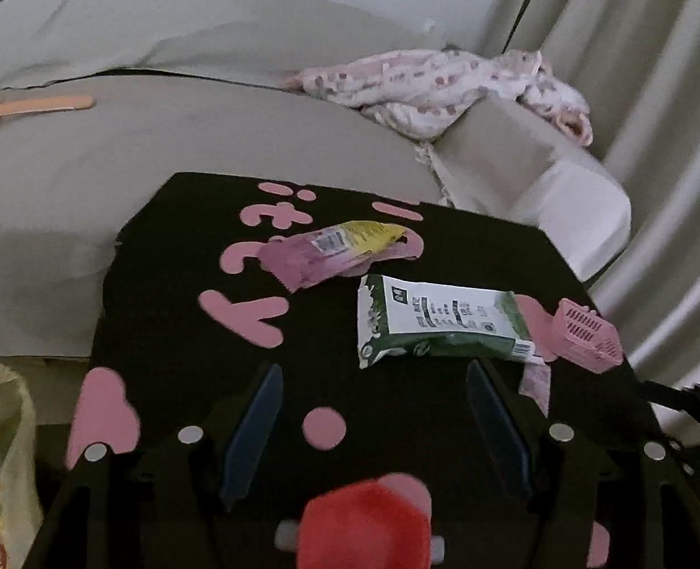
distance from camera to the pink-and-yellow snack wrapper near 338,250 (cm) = 29.7
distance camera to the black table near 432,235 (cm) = 39.0
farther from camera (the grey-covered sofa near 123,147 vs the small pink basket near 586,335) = grey-covered sofa
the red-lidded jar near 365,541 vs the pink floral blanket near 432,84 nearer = red-lidded jar
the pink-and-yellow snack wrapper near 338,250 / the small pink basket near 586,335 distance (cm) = 28.8
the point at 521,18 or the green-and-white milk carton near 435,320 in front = green-and-white milk carton near 435,320
